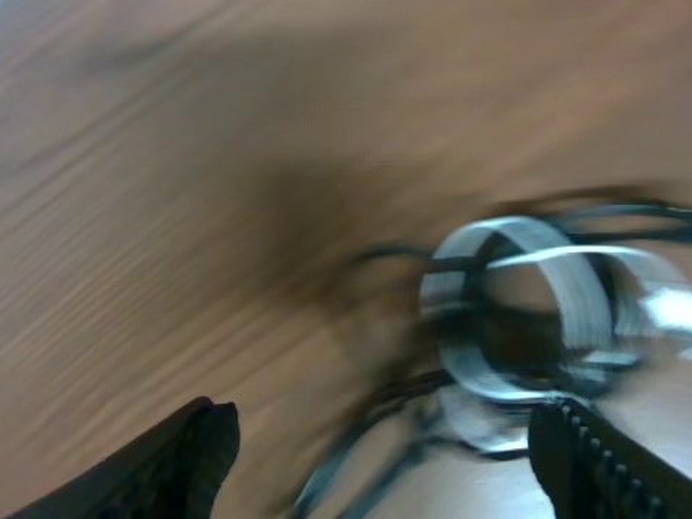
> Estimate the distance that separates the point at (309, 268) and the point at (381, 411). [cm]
8.5
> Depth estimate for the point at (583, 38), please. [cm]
24.4
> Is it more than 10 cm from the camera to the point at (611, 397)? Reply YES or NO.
YES
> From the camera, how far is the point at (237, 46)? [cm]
29.7
